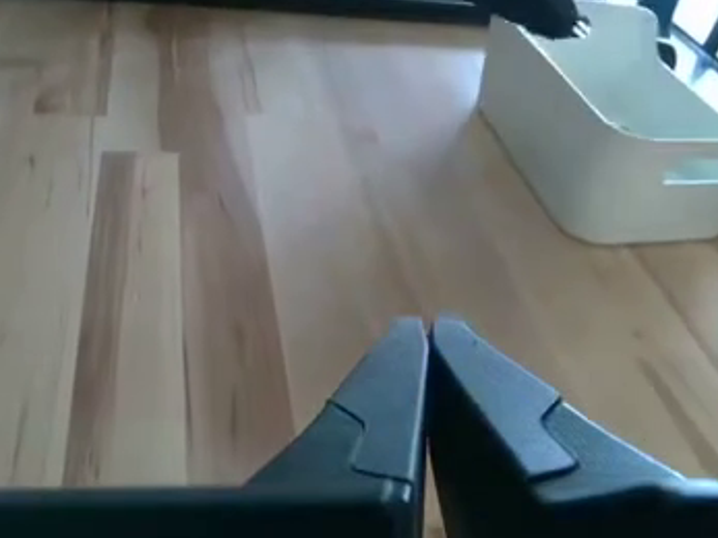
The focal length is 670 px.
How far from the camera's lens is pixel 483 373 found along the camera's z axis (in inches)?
3.24

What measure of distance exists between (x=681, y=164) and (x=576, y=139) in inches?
2.32

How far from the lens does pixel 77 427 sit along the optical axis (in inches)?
10.47

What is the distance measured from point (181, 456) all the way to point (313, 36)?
0.40 meters

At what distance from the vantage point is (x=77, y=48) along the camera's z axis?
48.2cm

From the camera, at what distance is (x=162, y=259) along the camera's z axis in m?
0.34

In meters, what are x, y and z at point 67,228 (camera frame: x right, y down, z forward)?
(-0.150, -0.021, 0.345)

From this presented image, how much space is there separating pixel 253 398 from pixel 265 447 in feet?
0.08

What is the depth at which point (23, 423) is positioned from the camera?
0.865 feet

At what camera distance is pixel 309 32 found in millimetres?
566

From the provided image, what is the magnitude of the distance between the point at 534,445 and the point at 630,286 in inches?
13.71

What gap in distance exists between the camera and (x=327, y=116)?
46.6 centimetres

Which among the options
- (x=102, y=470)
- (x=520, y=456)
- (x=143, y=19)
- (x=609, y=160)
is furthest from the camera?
(x=143, y=19)

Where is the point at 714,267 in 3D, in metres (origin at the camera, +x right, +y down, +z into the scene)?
(0.220, -0.001, 0.410)

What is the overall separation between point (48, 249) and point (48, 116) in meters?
0.12

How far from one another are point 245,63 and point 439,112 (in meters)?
0.15

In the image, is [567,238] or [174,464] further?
[567,238]

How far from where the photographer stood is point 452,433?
85mm

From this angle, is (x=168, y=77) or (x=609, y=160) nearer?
(x=609, y=160)

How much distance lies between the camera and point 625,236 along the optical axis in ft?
1.34

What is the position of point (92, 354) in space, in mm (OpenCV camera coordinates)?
(-115, 37, 292)

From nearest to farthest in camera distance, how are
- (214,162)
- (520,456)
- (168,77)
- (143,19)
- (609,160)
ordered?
(520,456) → (609,160) → (214,162) → (168,77) → (143,19)

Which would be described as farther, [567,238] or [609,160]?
[567,238]
